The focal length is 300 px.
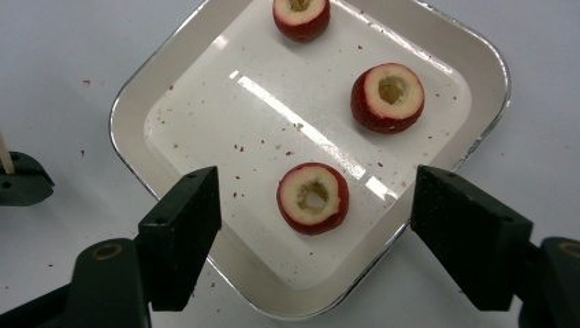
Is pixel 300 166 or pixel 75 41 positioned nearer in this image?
pixel 300 166

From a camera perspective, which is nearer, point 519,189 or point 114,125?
point 519,189

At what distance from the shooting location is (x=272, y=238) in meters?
0.141

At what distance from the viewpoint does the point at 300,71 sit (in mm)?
157

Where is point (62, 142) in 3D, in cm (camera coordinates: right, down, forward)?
(-14.0, -1.3, 18.1)

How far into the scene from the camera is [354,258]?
0.419 feet

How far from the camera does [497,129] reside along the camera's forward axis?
136 mm

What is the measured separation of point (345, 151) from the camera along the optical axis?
14.3 cm

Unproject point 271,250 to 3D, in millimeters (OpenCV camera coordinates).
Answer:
(-8, 41, 140)

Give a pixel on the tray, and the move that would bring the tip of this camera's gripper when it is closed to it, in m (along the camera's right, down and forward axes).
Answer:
[472,82], offset (0.076, -0.044, 0.024)

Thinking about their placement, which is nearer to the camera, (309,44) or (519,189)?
(519,189)

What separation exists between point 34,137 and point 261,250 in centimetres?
16.5

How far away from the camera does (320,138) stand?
147 millimetres

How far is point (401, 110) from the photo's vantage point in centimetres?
12.3

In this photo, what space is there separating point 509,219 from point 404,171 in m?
0.074

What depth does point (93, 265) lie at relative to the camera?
2.36 inches

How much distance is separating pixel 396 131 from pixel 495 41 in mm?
72

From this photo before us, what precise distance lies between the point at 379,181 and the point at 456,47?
2.79 inches
